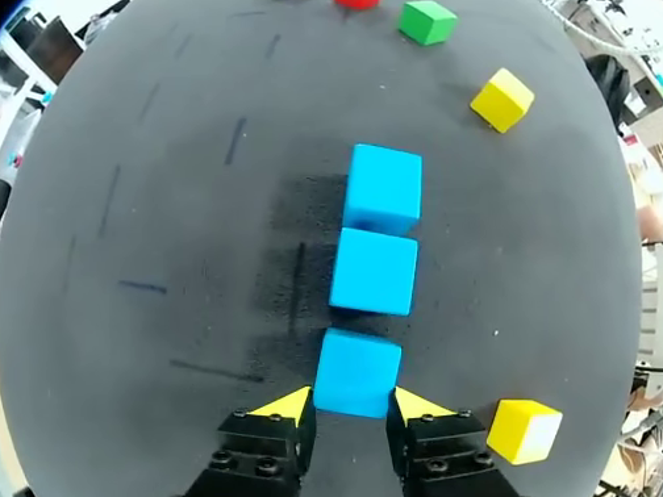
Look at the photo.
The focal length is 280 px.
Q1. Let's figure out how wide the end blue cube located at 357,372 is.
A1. Approximately 3.2 cm.

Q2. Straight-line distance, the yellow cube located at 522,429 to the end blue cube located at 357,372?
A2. Estimated: 9.7 cm.

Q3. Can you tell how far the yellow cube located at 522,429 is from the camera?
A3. 11.0 cm.

